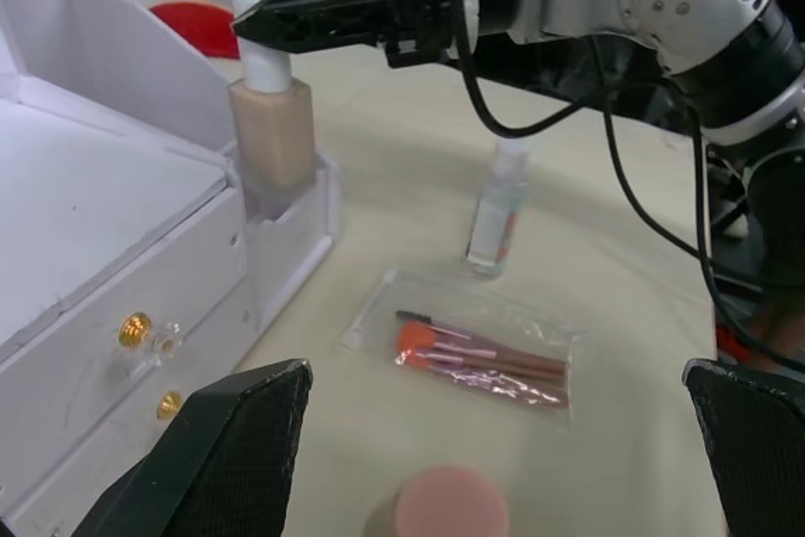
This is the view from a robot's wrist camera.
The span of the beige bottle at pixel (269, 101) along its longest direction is 9.0 cm.
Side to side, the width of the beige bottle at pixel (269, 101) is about 4.3 cm.
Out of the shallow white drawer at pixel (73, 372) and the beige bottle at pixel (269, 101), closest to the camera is the shallow white drawer.
